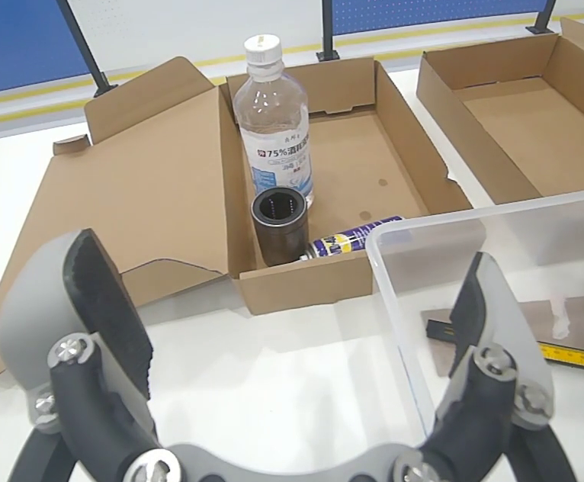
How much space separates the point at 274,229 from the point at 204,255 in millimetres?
64

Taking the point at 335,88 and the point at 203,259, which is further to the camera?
the point at 335,88

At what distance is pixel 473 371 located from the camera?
81 mm

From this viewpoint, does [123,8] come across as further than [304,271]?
Yes

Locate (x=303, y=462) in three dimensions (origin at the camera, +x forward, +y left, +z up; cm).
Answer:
(26.8, -0.9, -16.3)

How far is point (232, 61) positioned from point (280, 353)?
2412 millimetres

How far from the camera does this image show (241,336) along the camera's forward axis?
0.33m

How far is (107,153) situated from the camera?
1.573 ft

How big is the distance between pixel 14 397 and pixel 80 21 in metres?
2.44

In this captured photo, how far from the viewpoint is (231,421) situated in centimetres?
28.9

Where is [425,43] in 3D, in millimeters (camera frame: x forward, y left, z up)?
(2283, -856, 1263)

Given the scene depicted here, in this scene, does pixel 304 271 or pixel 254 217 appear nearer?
pixel 304 271

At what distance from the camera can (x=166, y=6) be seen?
2036 mm

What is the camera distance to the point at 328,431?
280 mm

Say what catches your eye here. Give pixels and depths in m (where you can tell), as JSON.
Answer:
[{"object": "upright clear bottle", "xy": [274, 138]}, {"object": "black cylinder", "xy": [280, 227], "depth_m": 0.317}, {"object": "clear plastic bin", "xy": [530, 209]}, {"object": "blue labelled spray can", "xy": [348, 239], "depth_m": 0.332}]

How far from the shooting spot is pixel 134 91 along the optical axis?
1.572 feet

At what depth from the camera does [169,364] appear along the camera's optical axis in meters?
0.32

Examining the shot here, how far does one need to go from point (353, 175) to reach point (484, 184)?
5.83 inches
